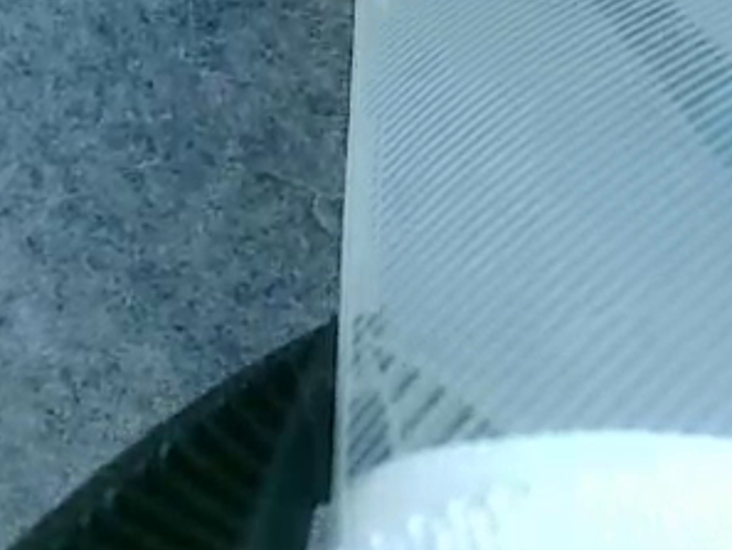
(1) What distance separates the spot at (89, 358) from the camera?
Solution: About 26.4 cm from the camera.
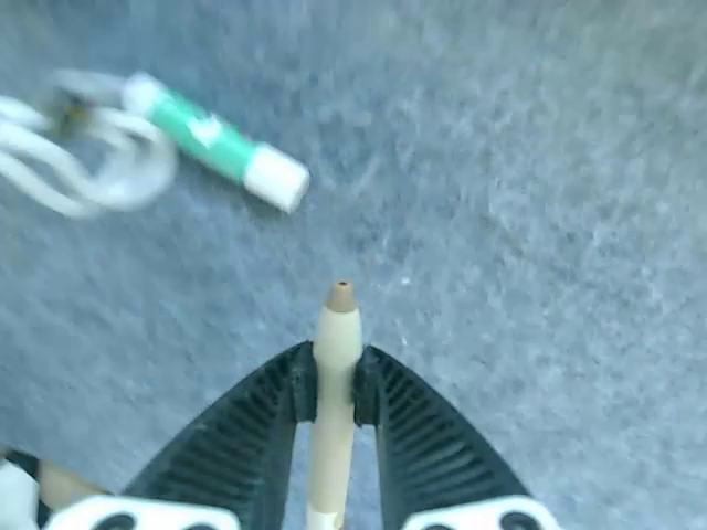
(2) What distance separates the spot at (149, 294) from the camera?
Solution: About 23.6 cm from the camera.
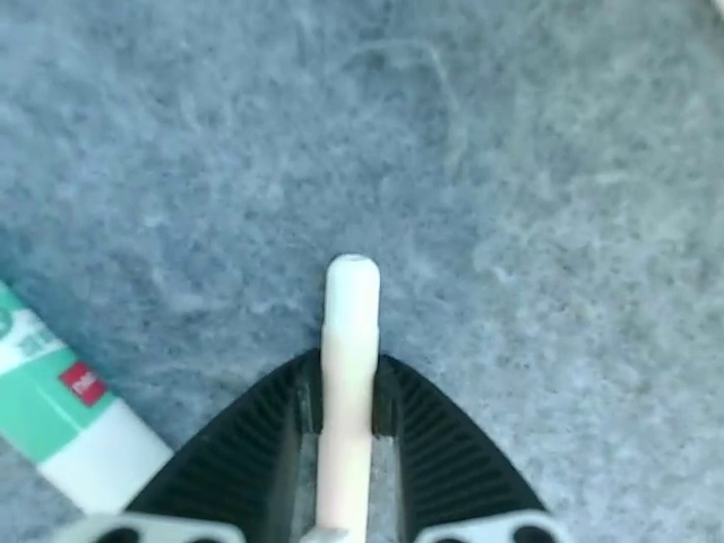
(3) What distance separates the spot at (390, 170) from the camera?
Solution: About 12.3 cm from the camera.
